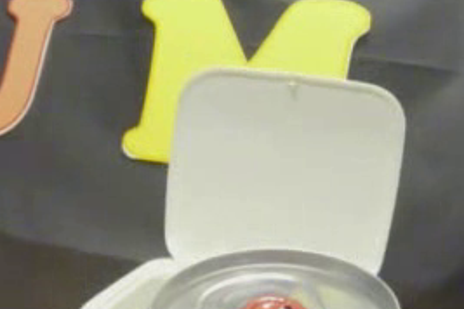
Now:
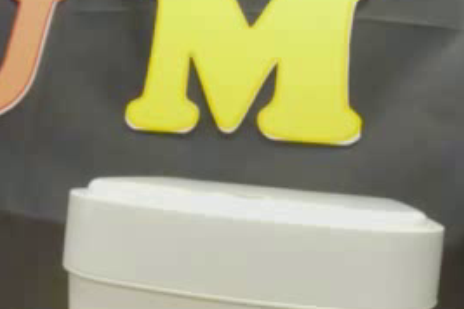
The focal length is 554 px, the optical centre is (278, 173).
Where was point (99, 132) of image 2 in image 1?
[96, 159]
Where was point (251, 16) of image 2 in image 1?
[248, 50]
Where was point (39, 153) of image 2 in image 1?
[37, 176]
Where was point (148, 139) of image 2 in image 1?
[144, 169]
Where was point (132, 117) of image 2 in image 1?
[129, 146]
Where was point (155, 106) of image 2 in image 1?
[151, 137]
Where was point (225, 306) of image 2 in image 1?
out of view
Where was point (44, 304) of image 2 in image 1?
out of view
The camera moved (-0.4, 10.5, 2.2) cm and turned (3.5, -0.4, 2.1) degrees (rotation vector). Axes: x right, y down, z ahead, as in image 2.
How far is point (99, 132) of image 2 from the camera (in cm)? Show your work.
Match in image 1: (96, 159)
Lens distortion: too large to triangulate
Depth ≈ 79.5 cm
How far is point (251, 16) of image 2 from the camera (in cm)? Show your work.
Match in image 1: (248, 50)
Lens distortion: too large to triangulate
Depth ≈ 78.3 cm
